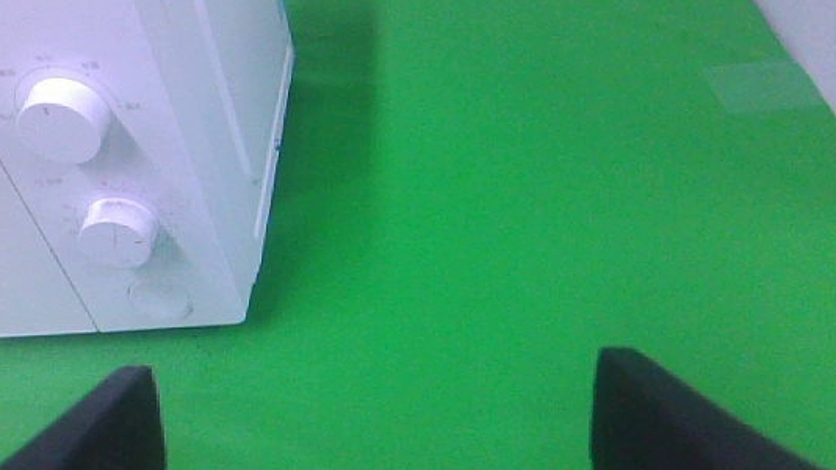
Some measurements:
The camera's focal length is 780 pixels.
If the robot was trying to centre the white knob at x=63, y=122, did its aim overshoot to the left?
no
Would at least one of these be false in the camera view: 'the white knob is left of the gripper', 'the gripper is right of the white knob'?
no
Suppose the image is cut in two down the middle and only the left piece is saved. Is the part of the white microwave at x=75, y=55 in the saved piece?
yes
